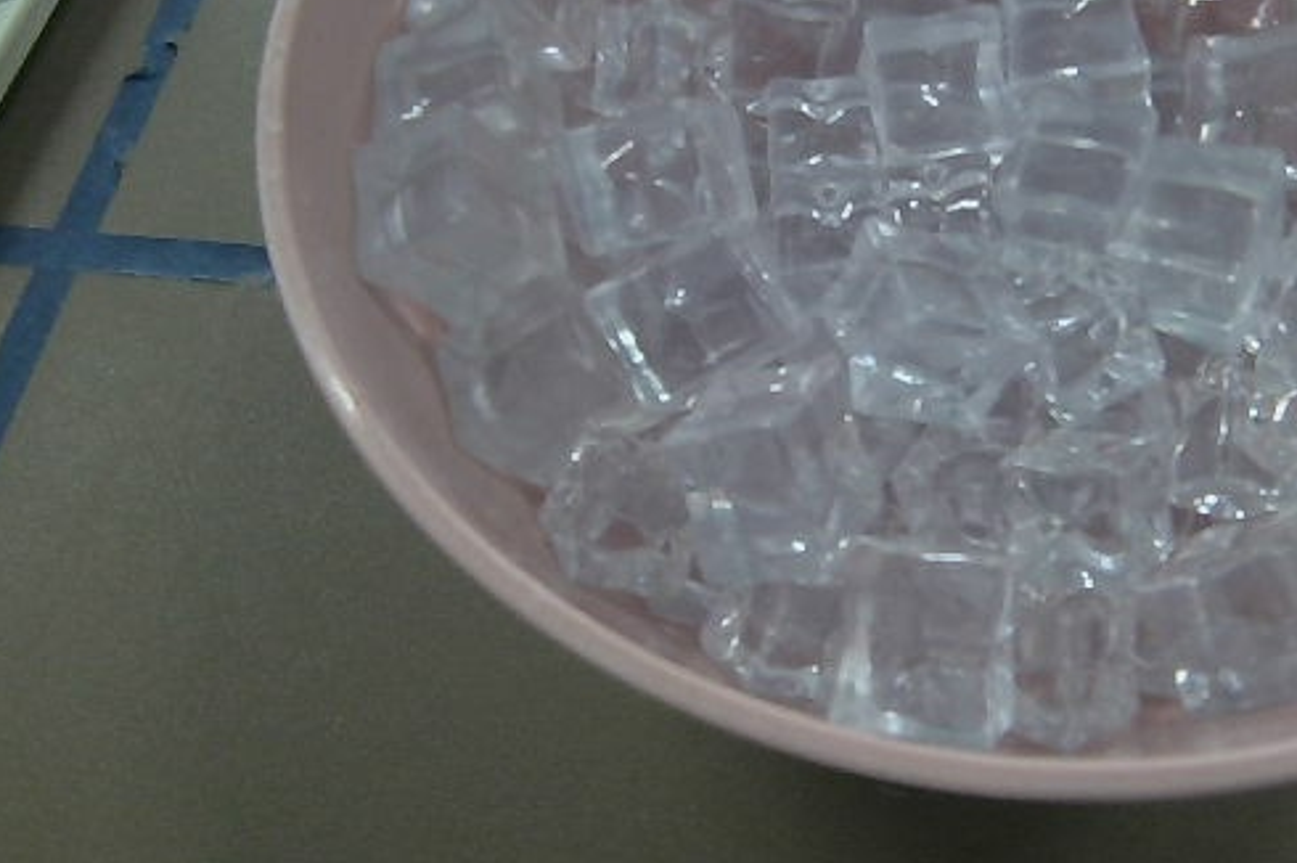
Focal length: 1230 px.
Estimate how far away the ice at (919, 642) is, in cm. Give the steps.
True size ≈ 2.2 cm
Edge pixels: (841, 633), (1009, 654)
Size in the image = √((1009 − 841)² + (654 − 633)²) = 169 px
Depth = focal length × true size ÷ size in the image = 1230 × 2.2 ÷ 169 = 16.0 cm
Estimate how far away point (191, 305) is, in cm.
26.1
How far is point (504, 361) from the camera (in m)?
0.17
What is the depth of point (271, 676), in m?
0.22
